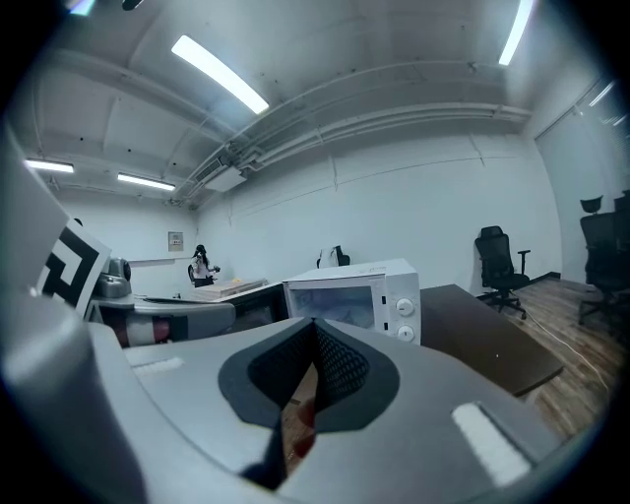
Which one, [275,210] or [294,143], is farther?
[275,210]

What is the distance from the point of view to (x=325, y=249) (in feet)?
7.204

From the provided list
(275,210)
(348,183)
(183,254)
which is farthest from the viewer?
(183,254)

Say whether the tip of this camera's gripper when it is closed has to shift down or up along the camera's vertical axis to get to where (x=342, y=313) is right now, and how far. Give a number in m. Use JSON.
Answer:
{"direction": "down", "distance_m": 0.240}

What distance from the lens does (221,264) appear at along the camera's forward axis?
135.30 inches

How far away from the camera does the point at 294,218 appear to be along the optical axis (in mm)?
2601

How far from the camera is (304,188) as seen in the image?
2.535 metres

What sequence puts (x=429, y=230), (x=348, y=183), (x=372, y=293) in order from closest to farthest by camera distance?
(x=372, y=293)
(x=429, y=230)
(x=348, y=183)

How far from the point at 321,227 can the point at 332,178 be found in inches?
33.35

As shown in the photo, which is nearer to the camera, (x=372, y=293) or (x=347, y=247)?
(x=372, y=293)

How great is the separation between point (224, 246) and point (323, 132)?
3.285 m

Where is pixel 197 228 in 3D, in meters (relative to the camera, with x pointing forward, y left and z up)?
(4.073, 3.853, 0.626)

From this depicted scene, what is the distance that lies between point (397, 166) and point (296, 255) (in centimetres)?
216.7

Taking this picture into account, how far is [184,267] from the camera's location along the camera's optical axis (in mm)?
3639

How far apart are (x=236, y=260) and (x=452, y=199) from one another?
4191 mm

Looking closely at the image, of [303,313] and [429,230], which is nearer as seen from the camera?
[303,313]

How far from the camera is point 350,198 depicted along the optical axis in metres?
2.220

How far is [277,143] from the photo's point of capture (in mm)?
2411

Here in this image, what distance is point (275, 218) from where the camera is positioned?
2.770 meters

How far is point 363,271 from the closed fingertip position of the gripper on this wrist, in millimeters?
382

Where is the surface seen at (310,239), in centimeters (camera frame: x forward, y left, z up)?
(247.5, 9.4, 14.2)

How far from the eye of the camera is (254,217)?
9.801ft

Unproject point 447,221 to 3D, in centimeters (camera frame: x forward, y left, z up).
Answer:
(166.8, -182.5, 36.5)

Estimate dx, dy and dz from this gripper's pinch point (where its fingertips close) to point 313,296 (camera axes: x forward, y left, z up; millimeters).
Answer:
(598, 6, -184)

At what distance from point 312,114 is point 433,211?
2.306 m

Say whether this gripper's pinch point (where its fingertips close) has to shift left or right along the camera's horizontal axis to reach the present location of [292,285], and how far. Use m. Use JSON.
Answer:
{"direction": "left", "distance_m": 0.074}

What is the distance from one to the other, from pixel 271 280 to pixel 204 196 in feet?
11.097
